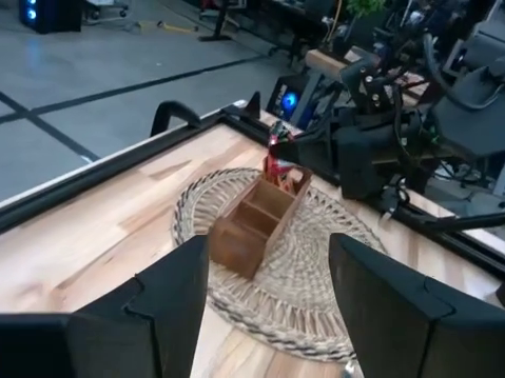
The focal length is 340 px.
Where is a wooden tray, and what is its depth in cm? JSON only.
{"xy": [246, 231], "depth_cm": 43.2}
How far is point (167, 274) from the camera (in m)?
0.077
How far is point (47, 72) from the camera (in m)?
2.511
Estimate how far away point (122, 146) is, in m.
2.072
